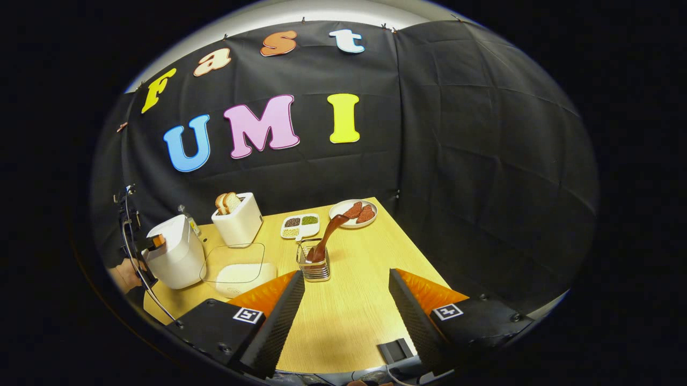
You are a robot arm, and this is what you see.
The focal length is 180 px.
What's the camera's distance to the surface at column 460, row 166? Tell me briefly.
Close to 641mm.

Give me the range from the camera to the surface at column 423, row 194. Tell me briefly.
Somewhere near 881mm.

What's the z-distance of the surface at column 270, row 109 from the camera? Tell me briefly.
Maybe 671mm.

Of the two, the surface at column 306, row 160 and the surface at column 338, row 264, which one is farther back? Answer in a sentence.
I'd go with the surface at column 306, row 160.

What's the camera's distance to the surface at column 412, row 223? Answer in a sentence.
It's roughly 1003mm from the lens.

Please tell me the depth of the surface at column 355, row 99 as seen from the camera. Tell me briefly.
Somewhere near 764mm.

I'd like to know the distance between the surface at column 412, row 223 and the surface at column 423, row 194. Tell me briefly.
About 237mm apart.

